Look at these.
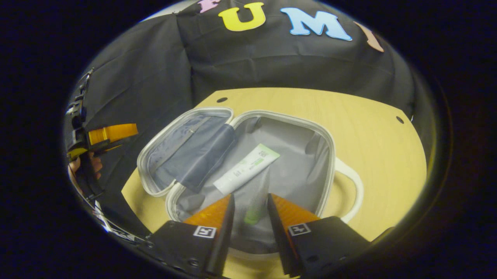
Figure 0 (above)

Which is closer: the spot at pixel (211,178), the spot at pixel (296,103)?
The spot at pixel (211,178) is closer.
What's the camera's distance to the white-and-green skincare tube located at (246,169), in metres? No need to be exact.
I'd estimate 0.25 metres.
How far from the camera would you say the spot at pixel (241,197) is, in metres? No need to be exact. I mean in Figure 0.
It's about 0.21 metres away.
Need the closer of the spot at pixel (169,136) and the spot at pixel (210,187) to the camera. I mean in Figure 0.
I'd say the spot at pixel (210,187).
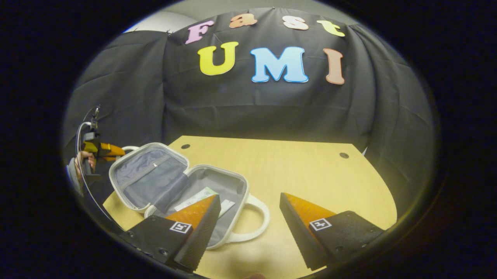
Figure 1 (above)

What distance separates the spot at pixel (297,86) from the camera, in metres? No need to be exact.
About 0.65 metres.
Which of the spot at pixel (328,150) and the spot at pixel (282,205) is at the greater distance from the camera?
The spot at pixel (328,150) is more distant.
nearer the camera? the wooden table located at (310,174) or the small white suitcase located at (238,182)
The small white suitcase is closer to the camera.
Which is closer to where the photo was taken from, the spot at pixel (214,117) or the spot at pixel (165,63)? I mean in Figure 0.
The spot at pixel (214,117) is nearer the lens.
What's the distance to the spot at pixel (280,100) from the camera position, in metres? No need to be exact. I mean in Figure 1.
Approximately 0.72 metres.
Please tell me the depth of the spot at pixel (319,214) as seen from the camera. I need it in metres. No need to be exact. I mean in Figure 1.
That's 0.08 metres.
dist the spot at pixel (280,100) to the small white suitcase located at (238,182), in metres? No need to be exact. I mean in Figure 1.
Around 0.61 metres.
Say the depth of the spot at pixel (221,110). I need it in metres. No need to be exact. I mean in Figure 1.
That's 0.83 metres.
